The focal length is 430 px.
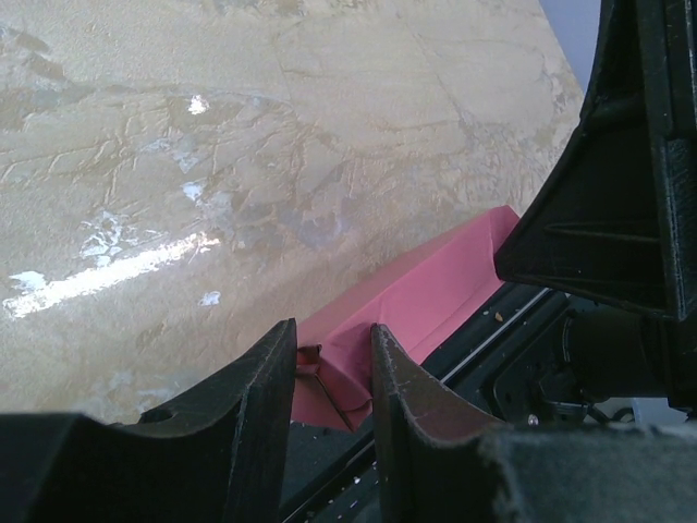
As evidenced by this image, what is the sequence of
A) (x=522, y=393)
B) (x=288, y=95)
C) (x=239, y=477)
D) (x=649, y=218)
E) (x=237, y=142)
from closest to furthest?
(x=239, y=477), (x=649, y=218), (x=237, y=142), (x=288, y=95), (x=522, y=393)

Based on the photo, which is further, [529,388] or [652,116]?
[529,388]

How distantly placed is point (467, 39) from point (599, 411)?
31.3 cm

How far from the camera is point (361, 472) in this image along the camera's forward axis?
0.22 metres

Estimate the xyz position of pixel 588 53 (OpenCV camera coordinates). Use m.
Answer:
(0.260, -0.235, 0.468)

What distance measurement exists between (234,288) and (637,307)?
0.539 ft

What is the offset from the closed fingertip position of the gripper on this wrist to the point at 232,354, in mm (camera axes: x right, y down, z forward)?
(-49, 17, 50)

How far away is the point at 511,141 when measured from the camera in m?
0.36

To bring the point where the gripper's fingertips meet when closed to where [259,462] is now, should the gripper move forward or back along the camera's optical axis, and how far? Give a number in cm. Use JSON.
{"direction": "back", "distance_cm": 6.8}

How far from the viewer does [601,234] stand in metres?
0.14

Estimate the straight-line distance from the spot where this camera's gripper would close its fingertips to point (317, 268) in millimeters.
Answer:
88

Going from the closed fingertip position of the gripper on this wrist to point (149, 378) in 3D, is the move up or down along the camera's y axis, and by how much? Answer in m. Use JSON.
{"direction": "down", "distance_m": 0.023}

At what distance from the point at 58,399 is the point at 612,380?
305 mm

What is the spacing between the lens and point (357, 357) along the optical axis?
138 mm

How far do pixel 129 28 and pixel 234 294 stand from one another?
14.2 cm

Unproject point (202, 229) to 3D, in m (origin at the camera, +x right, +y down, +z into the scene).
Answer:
(-0.074, -0.017, 0.204)

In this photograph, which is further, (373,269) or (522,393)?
(522,393)

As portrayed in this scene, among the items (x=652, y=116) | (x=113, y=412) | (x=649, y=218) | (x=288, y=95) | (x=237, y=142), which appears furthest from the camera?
(x=288, y=95)

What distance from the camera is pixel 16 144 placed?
172 millimetres

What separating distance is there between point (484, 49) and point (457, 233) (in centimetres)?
26.3

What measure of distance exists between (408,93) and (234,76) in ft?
0.42

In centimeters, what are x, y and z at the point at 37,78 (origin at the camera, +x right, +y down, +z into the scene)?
(-13.8, -8.0, 18.2)

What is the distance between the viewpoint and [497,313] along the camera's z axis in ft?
1.06

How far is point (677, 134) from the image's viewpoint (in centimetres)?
10.6

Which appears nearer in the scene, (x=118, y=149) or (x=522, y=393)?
(x=118, y=149)

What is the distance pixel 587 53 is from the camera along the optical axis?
1.531 feet

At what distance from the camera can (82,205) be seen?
0.18 metres
